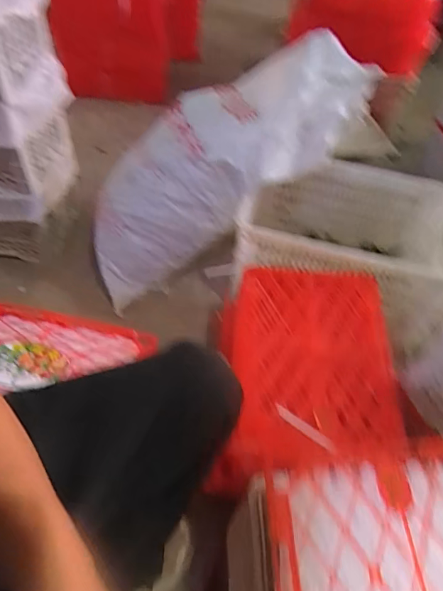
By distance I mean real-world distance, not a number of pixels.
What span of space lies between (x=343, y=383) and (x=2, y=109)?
0.840 m

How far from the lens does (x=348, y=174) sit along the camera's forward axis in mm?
1083

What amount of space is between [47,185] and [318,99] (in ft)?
2.228

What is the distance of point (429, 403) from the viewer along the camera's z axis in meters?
0.714

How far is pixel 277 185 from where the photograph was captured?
111.8 cm

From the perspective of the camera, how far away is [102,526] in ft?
1.456

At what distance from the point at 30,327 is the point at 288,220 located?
29.43 inches

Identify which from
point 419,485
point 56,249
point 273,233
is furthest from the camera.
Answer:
point 56,249

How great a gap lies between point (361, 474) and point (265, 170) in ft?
2.469

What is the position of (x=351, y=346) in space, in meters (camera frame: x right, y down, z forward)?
(0.242, 0.094, 0.788)

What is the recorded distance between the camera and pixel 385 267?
35.58 inches

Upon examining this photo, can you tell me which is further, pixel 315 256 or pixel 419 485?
pixel 315 256

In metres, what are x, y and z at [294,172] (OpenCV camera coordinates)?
(0.183, -0.310, 1.066)

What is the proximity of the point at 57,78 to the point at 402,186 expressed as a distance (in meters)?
0.876

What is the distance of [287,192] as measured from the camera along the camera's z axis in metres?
1.145

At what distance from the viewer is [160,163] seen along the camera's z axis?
3.065 ft

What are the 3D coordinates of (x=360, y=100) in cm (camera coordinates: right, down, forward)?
(31.2, -43.9, 95.3)

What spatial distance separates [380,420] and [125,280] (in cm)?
67.3

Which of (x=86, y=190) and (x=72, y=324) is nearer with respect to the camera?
(x=72, y=324)

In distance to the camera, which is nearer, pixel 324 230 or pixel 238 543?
pixel 238 543

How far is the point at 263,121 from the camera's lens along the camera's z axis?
87.8 cm

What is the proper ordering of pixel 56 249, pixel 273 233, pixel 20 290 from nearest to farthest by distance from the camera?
pixel 273 233
pixel 20 290
pixel 56 249

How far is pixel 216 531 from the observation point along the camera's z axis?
77.2 centimetres
